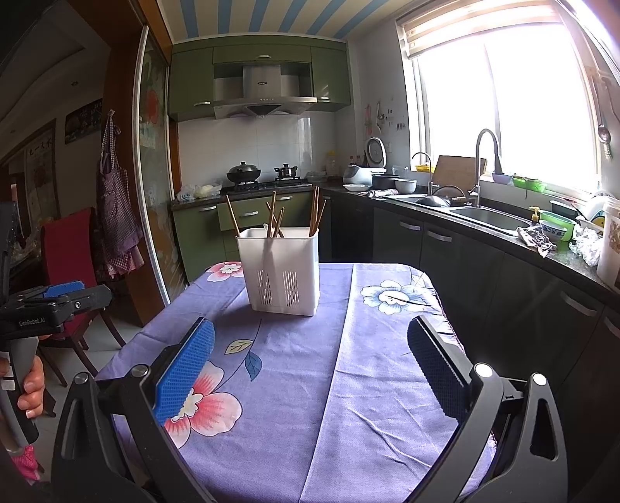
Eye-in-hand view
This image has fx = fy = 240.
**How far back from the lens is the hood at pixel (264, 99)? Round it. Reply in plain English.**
Somewhere near 1.7 m.

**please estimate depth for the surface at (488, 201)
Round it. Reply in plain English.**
That's 1.0 m.

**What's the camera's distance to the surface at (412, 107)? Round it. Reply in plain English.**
Around 1.5 m.

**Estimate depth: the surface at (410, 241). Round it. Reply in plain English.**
Roughly 1.0 m.

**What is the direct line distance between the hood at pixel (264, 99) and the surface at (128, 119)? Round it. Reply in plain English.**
That's roughly 1.2 m.

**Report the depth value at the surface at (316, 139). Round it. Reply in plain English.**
About 2.5 m from the camera.

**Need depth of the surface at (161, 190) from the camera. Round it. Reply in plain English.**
About 1.6 m.

